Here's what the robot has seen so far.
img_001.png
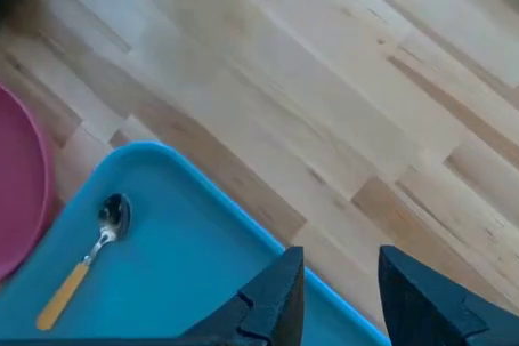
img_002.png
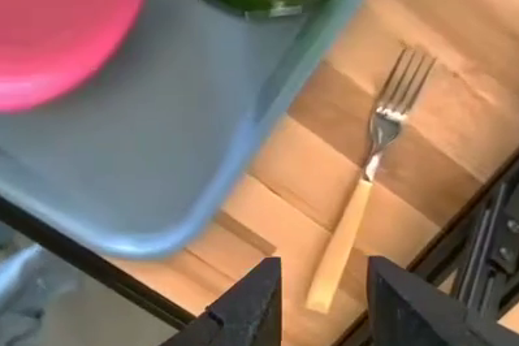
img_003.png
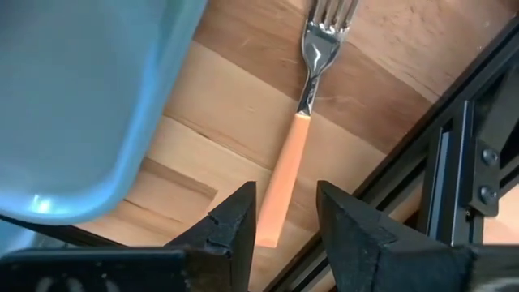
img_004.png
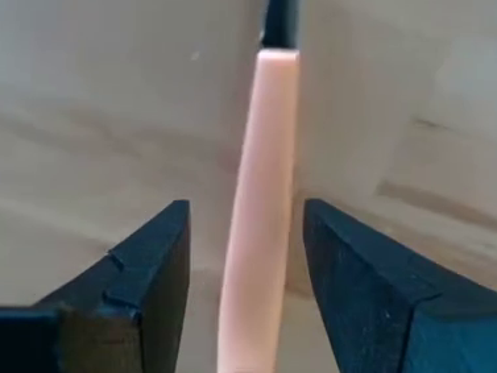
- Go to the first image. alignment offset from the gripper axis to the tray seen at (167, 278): Left by 6.7 inches, then down by 6.8 inches.
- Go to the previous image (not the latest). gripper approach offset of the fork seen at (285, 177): 3.0 inches.
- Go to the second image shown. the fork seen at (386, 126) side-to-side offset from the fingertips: Right by 2.2 inches.
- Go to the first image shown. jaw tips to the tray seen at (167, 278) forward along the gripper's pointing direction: 10.1 inches.
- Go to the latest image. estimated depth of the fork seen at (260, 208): 4.9 inches.
